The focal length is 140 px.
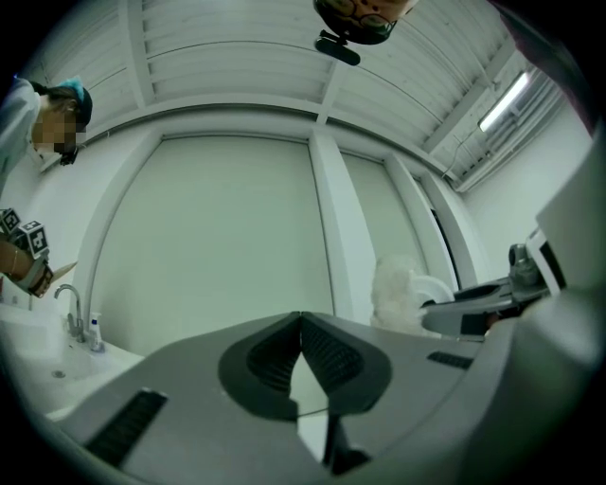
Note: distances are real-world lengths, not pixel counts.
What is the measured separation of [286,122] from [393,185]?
4.025 feet

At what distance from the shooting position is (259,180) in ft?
3.022

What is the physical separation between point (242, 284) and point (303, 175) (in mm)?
868

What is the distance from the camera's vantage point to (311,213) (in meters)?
0.929

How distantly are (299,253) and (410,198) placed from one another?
4.014 ft

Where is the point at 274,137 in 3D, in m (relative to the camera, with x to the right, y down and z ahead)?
(-0.247, -0.886, 1.051)

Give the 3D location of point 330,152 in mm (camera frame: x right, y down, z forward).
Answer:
(225, -719, 1040)

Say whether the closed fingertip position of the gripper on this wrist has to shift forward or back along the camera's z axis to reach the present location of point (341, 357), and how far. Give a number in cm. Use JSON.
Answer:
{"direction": "back", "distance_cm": 4.6}

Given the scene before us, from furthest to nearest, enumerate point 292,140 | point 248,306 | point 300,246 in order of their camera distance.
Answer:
point 292,140 → point 300,246 → point 248,306

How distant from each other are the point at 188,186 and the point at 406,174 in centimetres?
186.9

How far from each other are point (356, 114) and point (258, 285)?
5.434ft

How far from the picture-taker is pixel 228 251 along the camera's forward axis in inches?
27.79

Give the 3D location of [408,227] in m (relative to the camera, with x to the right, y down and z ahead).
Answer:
(0.974, -0.128, 1.145)

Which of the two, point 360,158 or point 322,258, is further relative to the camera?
point 360,158

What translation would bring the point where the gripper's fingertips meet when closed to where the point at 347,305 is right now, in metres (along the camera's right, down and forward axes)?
(0.210, 0.258, 0.536)

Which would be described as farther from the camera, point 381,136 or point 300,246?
point 381,136

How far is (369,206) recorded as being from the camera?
1.087m

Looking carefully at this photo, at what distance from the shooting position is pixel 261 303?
2.157ft

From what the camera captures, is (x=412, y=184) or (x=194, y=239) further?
(x=412, y=184)

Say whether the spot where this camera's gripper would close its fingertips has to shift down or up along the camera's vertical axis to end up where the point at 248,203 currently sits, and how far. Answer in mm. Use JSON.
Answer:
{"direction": "up", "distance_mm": 291}

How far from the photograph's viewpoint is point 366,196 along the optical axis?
1122 millimetres

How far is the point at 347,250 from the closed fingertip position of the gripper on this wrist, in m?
0.659

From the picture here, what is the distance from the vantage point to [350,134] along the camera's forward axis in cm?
111.8

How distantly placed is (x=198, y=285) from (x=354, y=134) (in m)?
1.701

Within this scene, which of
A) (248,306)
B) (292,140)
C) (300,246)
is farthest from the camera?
(292,140)

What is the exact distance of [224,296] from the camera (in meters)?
0.622

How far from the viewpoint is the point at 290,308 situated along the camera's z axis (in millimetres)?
685
